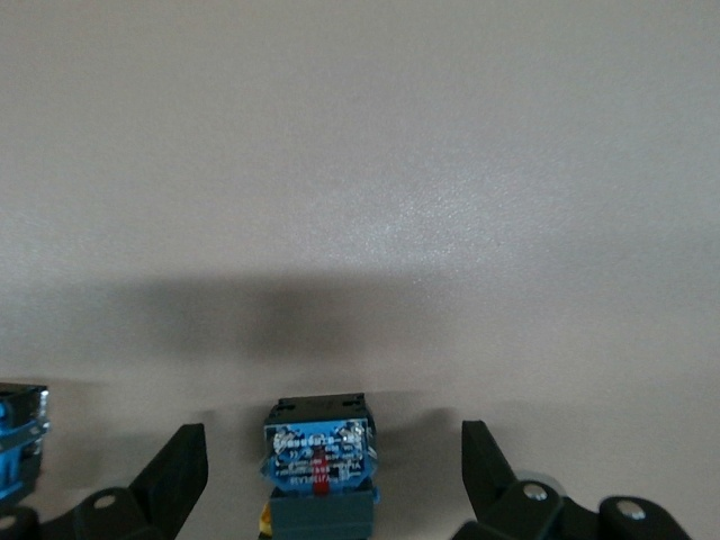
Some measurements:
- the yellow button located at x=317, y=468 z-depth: 0.14 m
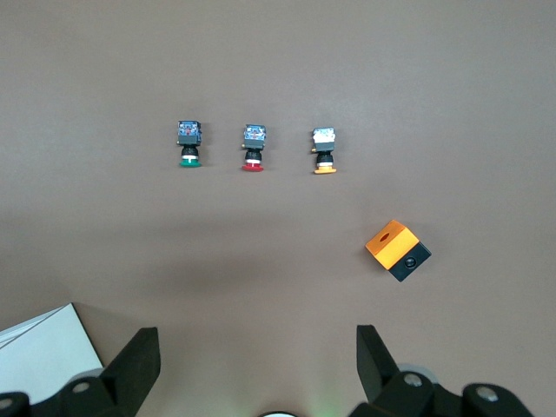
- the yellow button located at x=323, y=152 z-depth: 0.59 m
